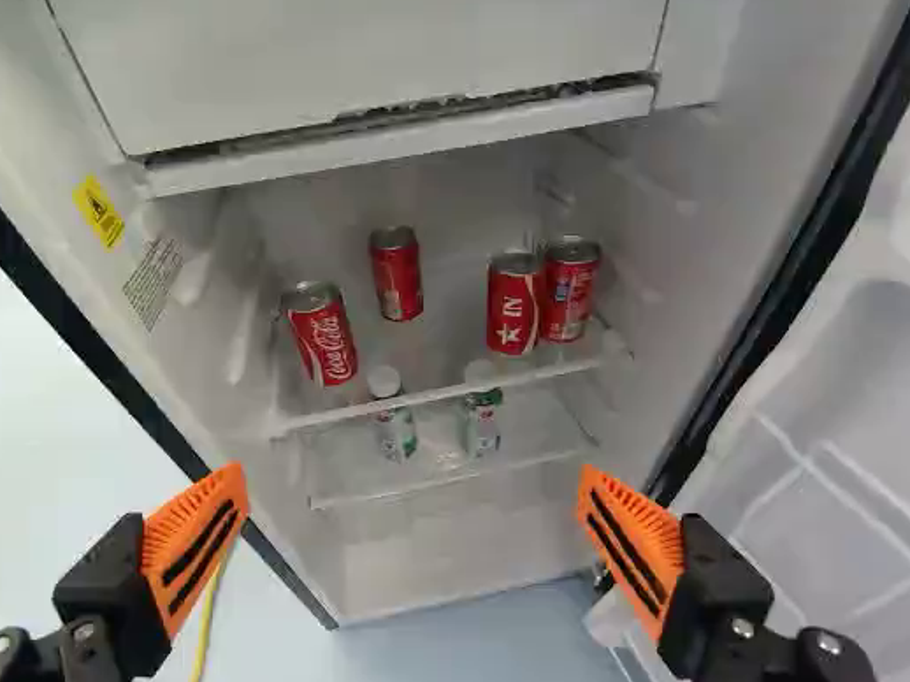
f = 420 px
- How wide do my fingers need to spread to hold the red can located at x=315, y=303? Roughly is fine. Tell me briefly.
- The red can located at x=315, y=303 is roughly 0.05 meters across.
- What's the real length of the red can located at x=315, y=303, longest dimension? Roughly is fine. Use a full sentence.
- A ruler laid along the red can located at x=315, y=303 would read about 0.11 meters.
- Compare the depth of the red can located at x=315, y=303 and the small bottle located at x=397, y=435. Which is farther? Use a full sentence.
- Between the red can located at x=315, y=303 and the small bottle located at x=397, y=435, the one lying at greater depth is the small bottle.
